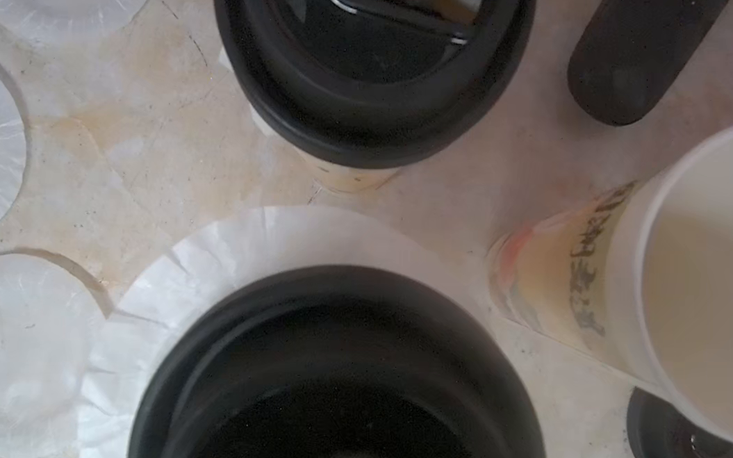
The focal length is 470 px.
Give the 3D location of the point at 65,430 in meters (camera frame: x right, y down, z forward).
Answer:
(-0.191, 0.119, 0.271)

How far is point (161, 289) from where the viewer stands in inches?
4.76

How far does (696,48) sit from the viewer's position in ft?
1.017

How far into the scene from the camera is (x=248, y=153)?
0.984 ft

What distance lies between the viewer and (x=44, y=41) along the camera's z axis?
0.943 ft

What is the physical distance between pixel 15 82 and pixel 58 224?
87 mm

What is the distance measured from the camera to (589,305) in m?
0.168

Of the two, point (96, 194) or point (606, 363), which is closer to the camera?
point (606, 363)

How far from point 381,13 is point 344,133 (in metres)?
0.028

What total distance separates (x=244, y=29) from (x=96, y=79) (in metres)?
0.218

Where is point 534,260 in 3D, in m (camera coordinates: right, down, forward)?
(0.077, 0.015, 0.222)

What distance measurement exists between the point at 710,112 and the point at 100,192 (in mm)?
398

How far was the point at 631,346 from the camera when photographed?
14.8cm

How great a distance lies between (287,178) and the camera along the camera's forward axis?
301mm

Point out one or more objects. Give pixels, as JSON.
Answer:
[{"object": "black lid", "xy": [335, 320]}]

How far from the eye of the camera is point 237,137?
0.300m

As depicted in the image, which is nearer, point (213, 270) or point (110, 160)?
point (213, 270)
